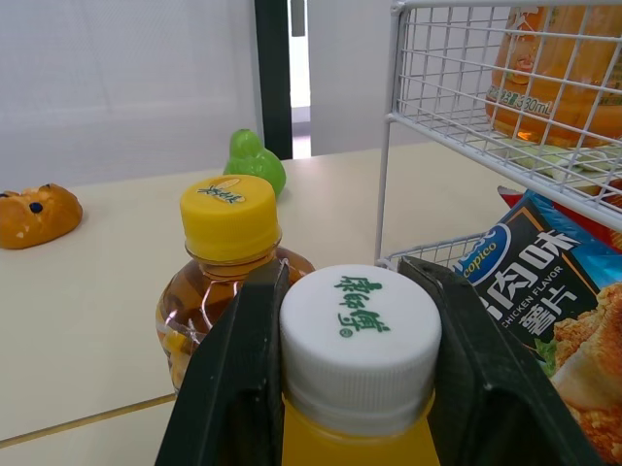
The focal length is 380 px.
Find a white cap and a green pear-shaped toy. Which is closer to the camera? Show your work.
White cap: at (362, 325), depth ~ 6.9 cm
Green pear-shaped toy: at (249, 157), depth ~ 43.3 cm
Comparison: 6.9 < 43.3
Closer to the camera: white cap
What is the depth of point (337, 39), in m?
0.706
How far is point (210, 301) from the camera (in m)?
0.120
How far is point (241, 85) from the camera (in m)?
0.673
